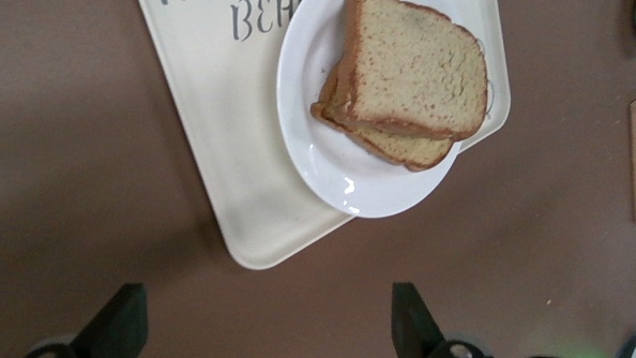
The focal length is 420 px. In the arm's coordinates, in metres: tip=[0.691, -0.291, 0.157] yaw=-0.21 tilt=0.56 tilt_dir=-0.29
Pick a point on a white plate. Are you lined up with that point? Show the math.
White plate: at (363, 185)
Where the gripper would land: (165, 197)
Offset right in the picture ≈ 0.174 m
Offset up in the picture ≈ -0.014 m, after correcting for the viewing angle (in raw pixels, the point is above the landing spot)
Picture right, in the arm's axes = (cos(yaw), sin(yaw)) = (cos(-0.21), sin(-0.21)) = (0.978, -0.208)
Picture up, in the arm's axes = (-sin(yaw), cos(yaw)) = (0.208, 0.978)
Move = offset right * picture right + offset up * picture up = 0.174 * (0.978, -0.208) + (-0.014) * (0.208, 0.978) = (0.167, -0.050) m
Goal = tip + move = (0.691, -0.291) + (0.167, -0.050) = (0.858, -0.341) m
Distance to move = sqrt(0.167^2 + (-0.050)^2) = 0.174 m
Lined up (within 0.02 m)? 0.174 >= 0.02, so no
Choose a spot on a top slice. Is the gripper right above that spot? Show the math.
Top slice: at (411, 65)
Where the gripper would land: (165, 197)
Offset right in the picture ≈ 0.181 m
Offset up in the picture ≈ 0.093 m
Picture right, in the arm's axes = (cos(yaw), sin(yaw)) = (cos(-0.21), sin(-0.21)) = (0.978, -0.208)
Picture up, in the arm's axes = (-sin(yaw), cos(yaw)) = (0.208, 0.978)
Move = offset right * picture right + offset up * picture up = 0.181 * (0.978, -0.208) + 0.093 * (0.208, 0.978) = (0.196, 0.053) m
Goal = tip + move = (0.691, -0.291) + (0.196, 0.053) = (0.887, -0.238) m
Distance to move = sqrt(0.196^2 + 0.053^2) = 0.203 m
Lined up (within 0.02 m)? 0.203 >= 0.02, so no
